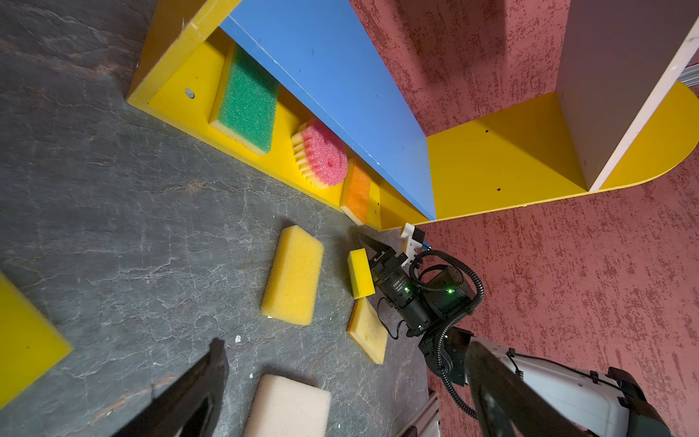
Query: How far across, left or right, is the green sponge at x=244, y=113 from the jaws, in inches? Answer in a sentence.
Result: Centering the tool tip on the green sponge at x=244, y=113 calls for a sideways translation of 4.6 in left.
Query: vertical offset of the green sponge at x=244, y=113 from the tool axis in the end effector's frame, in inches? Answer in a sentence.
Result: The gripper's vertical error to the green sponge at x=244, y=113, expressed in its own frame, is 2.4 in up.
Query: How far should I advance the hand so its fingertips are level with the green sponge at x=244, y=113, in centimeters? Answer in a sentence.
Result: The approach depth from the fingertips to the green sponge at x=244, y=113 is about 25.3 cm.
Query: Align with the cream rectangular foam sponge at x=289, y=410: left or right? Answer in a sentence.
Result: To center on the cream rectangular foam sponge at x=289, y=410, the arm must translate left.
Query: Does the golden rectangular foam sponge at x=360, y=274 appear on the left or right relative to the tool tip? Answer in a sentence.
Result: Relative to the gripper, the golden rectangular foam sponge at x=360, y=274 is on the right.
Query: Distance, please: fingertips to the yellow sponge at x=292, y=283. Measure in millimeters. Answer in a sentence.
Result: From the end effector fingertips to the yellow sponge at x=292, y=283 it is 237 mm.
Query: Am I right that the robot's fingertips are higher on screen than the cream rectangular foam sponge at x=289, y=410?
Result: Yes.
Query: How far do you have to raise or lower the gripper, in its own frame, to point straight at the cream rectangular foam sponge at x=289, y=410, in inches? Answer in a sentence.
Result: The gripper's vertical error to the cream rectangular foam sponge at x=289, y=410, expressed in its own frame, is 8.8 in down.
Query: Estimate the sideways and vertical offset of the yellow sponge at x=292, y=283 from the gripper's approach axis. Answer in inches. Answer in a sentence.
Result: The sideways and vertical offset from the gripper's axis to the yellow sponge at x=292, y=283 is 2.6 in left and 5.0 in down.
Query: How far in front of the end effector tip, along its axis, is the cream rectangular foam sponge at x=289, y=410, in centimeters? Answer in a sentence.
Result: The cream rectangular foam sponge at x=289, y=410 lies ahead of the gripper tips, along the gripper axis, by 9.9 cm.
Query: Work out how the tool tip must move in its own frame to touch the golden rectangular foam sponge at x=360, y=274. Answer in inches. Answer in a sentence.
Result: The hand-frame displacement from the fingertips to the golden rectangular foam sponge at x=360, y=274 is 1.1 in right, 7.5 in down and 11.2 in forward.
